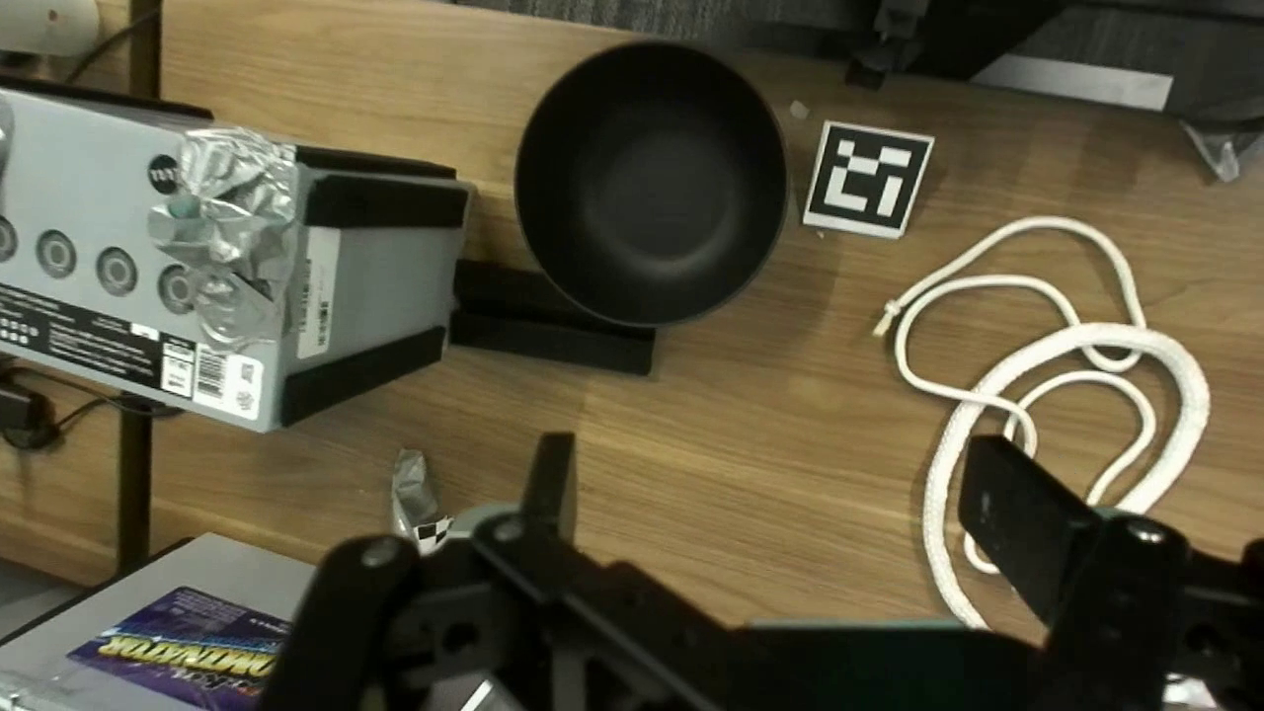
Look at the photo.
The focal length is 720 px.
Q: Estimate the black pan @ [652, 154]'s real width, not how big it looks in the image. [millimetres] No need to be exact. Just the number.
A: 169
